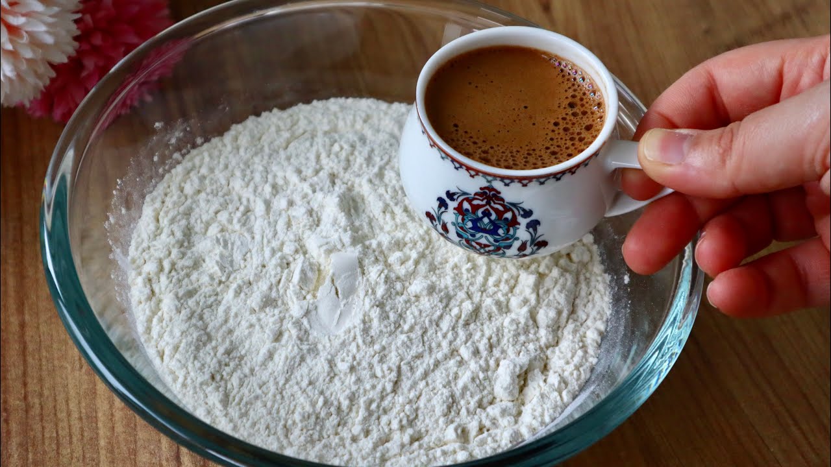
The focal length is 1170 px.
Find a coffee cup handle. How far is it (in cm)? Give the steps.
Position in the image: (625, 161)
Edges: (617, 139), (633, 210)
Size in the image = √((633 - 617)² + (210 - 139)²) = 73 px
True size ≈ 2.1 cm
Depth = focal length · true size / size in the image = 1170 · 2.1 / 73 = 33.7 cm
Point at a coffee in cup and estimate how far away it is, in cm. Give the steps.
Position in the image: (514, 107)
Edges: (424, 97), (604, 115)
Size in the image = √((604 - 424)² + (115 - 97)²) = 181 px
True size ≈ 5.5 cm
Depth = focal length · true size / size in the image = 1170 · 5.5 / 181 = 35.6 cm
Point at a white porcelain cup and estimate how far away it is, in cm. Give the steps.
Position in the image: (516, 192)
Edges: (401, 173), (670, 191)
Size in the image = √((670 - 401)² + (191 - 173)²) = 270 px
True size ≈ 8.0 cm
Depth = focal length · true size / size in the image = 1170 · 8.0 / 270 = 34.7 cm
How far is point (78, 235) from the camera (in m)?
0.378
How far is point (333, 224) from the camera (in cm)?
38.5
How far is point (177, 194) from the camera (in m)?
0.394
